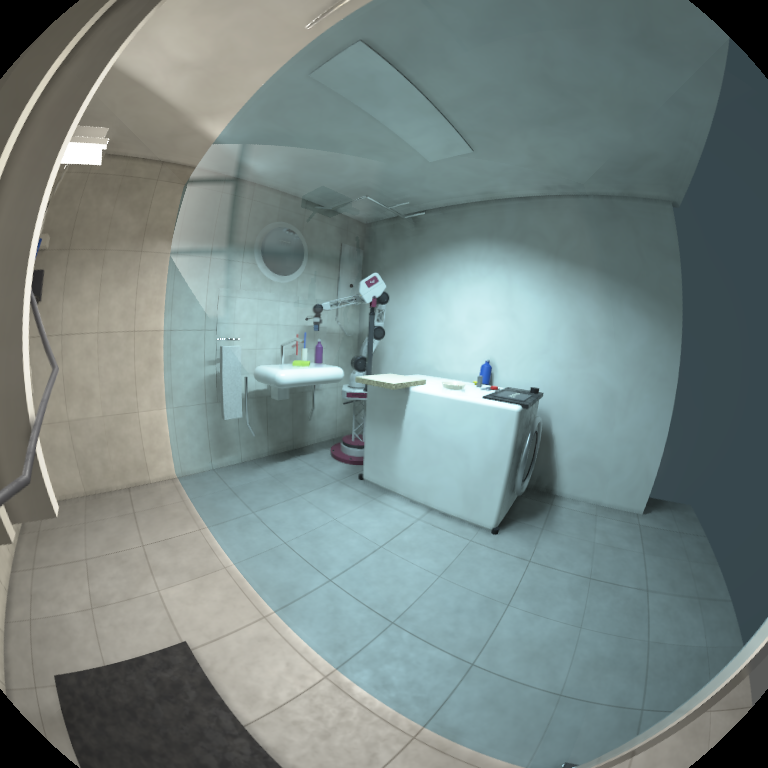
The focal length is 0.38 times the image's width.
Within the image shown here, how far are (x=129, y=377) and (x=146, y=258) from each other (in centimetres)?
88.4

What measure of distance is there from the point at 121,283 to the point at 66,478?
4.947ft

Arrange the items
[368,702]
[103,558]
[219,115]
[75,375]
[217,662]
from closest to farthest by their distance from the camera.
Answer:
[368,702]
[217,662]
[103,558]
[219,115]
[75,375]

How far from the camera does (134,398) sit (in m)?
1.645

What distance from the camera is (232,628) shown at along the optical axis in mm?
824

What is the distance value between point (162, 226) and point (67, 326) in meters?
1.022

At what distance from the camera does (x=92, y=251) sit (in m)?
1.181

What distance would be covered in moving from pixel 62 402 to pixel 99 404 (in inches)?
12.43

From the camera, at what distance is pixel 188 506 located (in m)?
1.630

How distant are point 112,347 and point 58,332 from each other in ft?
1.535

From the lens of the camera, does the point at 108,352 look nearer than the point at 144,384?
Yes

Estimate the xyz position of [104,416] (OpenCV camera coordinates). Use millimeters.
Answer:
(-2029, 236, 1454)

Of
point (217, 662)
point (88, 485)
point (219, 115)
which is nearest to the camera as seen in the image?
point (217, 662)

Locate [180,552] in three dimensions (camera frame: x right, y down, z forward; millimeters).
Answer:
(-1137, 942, 1186)

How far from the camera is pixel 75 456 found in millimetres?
1254

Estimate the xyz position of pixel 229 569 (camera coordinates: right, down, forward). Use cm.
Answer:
(-80.3, 96.4, 117.8)

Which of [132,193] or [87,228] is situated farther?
[132,193]

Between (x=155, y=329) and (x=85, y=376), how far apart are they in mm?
662

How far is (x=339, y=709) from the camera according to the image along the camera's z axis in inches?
21.68

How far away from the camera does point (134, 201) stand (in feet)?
4.328

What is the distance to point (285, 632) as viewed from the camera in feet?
2.874

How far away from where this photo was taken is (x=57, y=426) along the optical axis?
113.7 cm
